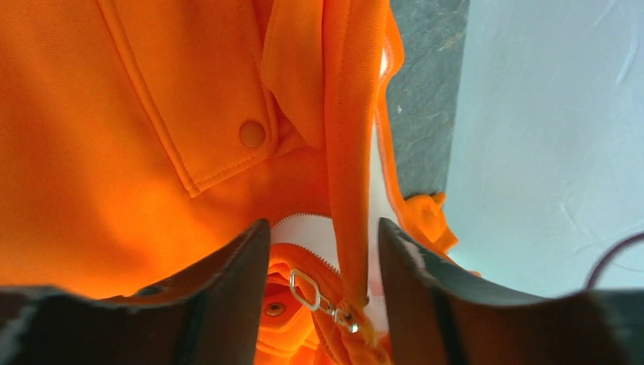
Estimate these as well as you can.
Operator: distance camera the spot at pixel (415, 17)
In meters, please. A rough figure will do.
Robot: That's 0.32 m.
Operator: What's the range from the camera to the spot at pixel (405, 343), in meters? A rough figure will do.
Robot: Around 0.09 m.
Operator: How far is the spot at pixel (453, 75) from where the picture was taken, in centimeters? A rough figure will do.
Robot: 42 cm.
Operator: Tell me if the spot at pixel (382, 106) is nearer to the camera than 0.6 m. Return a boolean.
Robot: true
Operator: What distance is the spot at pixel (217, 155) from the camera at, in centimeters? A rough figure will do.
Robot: 19 cm.
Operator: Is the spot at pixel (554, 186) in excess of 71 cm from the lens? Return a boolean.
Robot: false
